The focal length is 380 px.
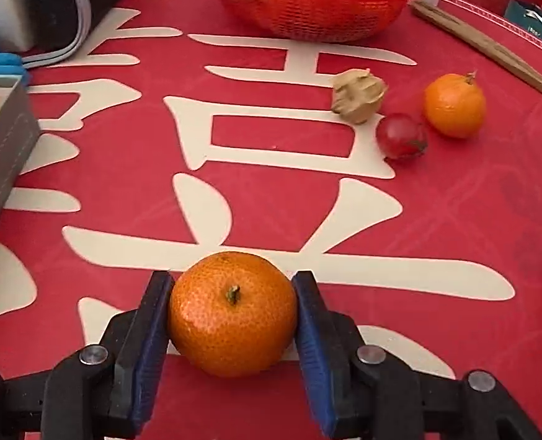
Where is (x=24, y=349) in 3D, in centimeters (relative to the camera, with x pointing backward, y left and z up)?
(-10.9, 8.5, -4.8)

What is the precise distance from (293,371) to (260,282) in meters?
0.039

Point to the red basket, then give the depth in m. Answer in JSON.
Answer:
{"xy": [302, 13], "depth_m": 0.198}

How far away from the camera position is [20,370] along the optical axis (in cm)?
10.4

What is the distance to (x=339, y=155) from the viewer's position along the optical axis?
175mm

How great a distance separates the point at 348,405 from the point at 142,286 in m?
0.087

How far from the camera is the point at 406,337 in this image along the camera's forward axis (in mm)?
128

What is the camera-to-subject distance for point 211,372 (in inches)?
3.95

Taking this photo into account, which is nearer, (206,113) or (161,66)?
(206,113)

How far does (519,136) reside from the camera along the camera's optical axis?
7.92 inches

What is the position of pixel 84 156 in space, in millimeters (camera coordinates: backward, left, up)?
(-161, 87, 29)

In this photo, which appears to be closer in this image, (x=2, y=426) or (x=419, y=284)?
(x=2, y=426)

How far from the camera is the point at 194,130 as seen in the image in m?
0.176

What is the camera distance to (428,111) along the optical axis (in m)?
0.183

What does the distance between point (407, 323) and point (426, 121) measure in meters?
0.118

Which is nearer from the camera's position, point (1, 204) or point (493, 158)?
point (1, 204)

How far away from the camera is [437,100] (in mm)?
176

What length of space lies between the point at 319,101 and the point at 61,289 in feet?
0.508
